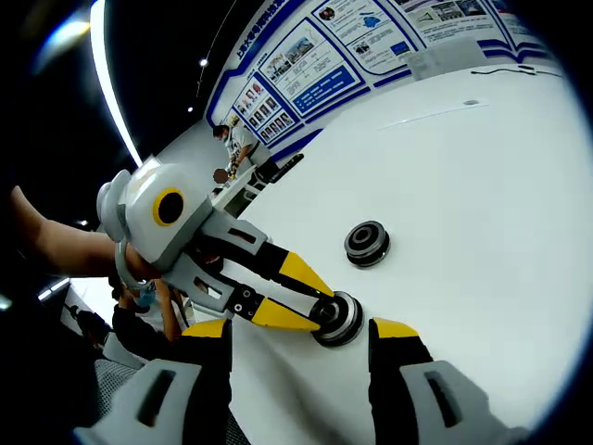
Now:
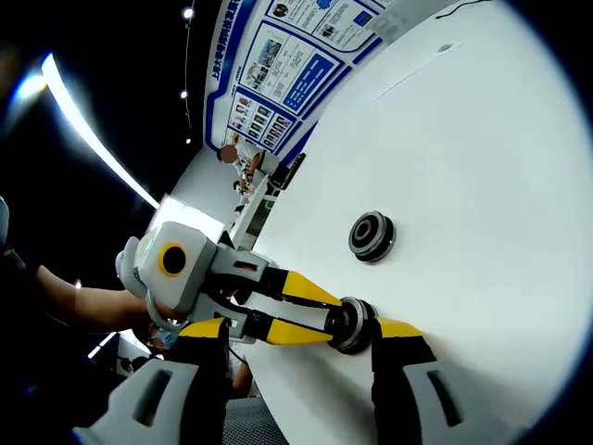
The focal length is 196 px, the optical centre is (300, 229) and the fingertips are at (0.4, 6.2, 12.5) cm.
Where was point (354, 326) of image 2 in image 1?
[343, 320]
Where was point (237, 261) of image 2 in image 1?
[232, 229]
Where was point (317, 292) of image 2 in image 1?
[313, 279]
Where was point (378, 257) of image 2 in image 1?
[369, 263]
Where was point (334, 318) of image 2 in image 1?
[323, 309]
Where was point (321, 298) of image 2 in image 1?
[317, 286]
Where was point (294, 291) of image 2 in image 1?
[291, 272]
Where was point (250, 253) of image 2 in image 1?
[249, 223]
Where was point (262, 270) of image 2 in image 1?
[260, 243]
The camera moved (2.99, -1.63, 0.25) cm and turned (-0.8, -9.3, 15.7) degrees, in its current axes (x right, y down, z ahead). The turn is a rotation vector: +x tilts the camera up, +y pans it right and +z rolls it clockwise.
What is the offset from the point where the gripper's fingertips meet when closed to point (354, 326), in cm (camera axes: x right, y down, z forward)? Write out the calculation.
Same point in image 1: (343, 320)
Lens distortion: significant, but it mostly cancels in the depth
With the camera's turn undone = (343, 320) rotated by (0.8, 9.3, -15.7) degrees = (402, 302)
Shift in x = 402 - 354 = 48 px
Pixels from centre = 402 - 300 = 102 px
Depth = (focal length * move right - pixels from centre * move ahead) / shift = (196 * 2.99 - 102 * 0.25) / 48 = (586.04 - 25.5) / 48 = 560.54 / 48 = 11.7 cm
Right of the camera ~ 3.6 cm
Down from the camera ~ 6.6 cm
Offset = (right, down, depth) - fingertips = (3.6, 6.6, 11.7) - (0.4, 6.2, 12.5) = (3.2, 0.4, -0.8) cm
Would the fingertips close on that exact spot? maybe
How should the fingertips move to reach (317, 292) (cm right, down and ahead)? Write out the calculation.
Same point in image 1: (313, 279)
Lens distortion: small
With the camera's turn undone = (313, 279) rotated by (0.8, 9.3, -15.7) degrees = (358, 268)
Shift in x = 358 - 317 = 41 px
Pixels from centre = 358 - 300 = 58 px
Depth = (focal length * move right - pixels from centre * move ahead) / shift = (196 * 2.99 - 58 * 0.25) / 41 = (586.04 - 14.5) / 41 = 571.54 / 41 = 13.9 cm
Right of the camera ~ 1.3 cm
Down from the camera ~ 4.7 cm
Offset = (right, down, depth) - fingertips = (1.3, 4.7, 13.9) - (0.4, 6.2, 12.5) = (0.9, -1.5, 1.4) cm
Would the fingertips close on that exact spot? maybe
